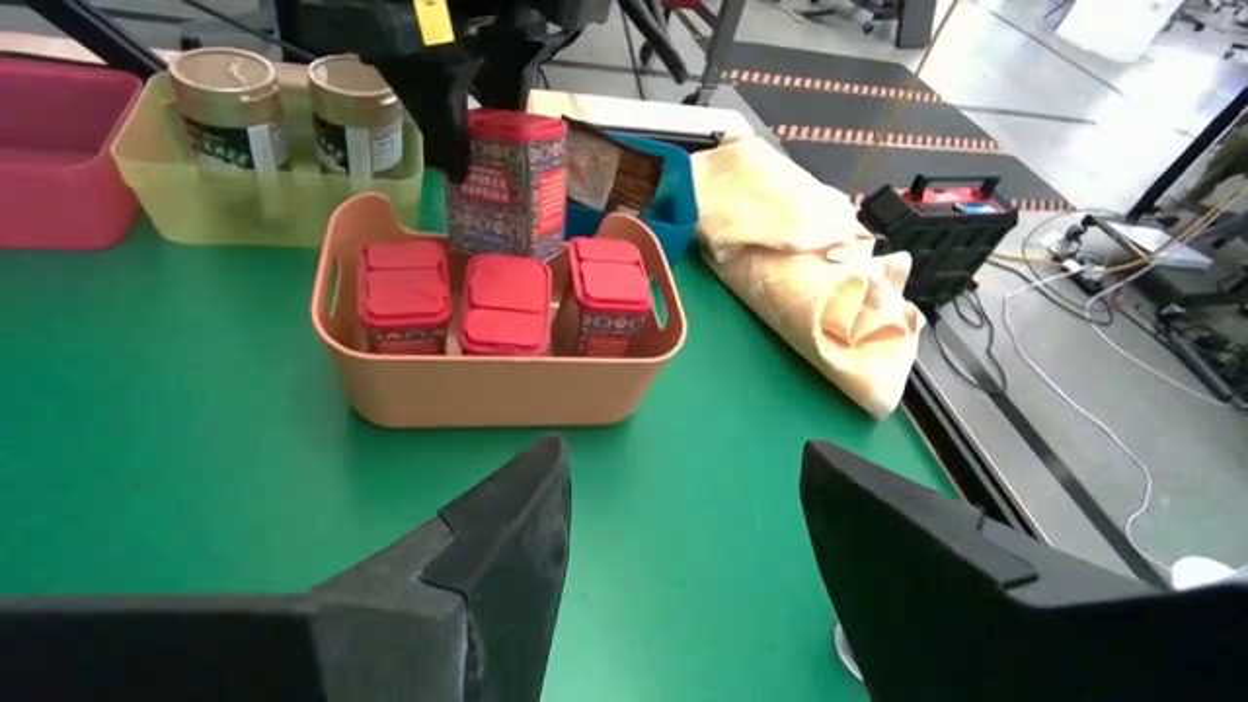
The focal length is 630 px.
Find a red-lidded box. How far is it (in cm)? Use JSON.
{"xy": [504, 324], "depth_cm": 33.5}
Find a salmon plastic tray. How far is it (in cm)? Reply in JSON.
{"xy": [410, 390], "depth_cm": 33.3}
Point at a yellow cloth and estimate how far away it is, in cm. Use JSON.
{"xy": [786, 240], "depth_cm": 51.5}
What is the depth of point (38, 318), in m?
0.370
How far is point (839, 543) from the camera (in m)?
0.089
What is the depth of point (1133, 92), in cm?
449.6
